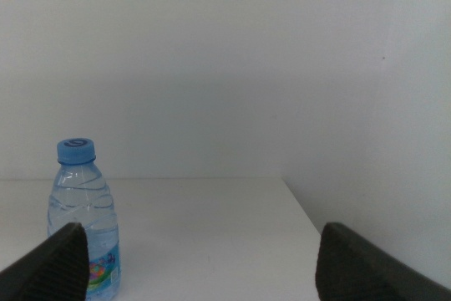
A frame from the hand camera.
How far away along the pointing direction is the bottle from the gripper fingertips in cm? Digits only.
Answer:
18.9
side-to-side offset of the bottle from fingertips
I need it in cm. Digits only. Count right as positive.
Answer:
-9.5
